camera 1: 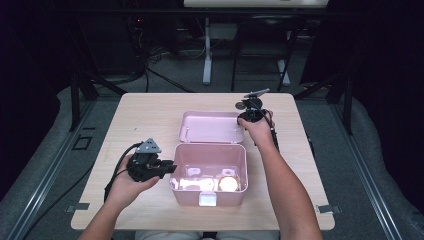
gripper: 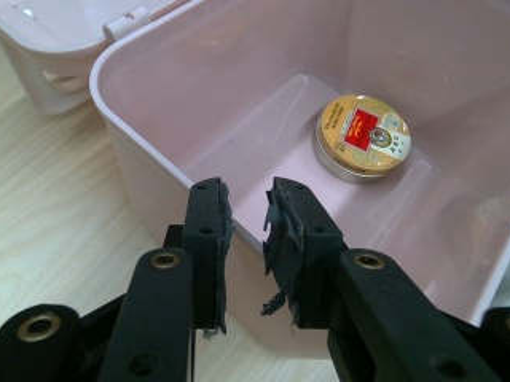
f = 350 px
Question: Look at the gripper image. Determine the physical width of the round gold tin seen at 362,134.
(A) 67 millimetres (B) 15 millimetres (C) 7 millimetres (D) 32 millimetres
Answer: A

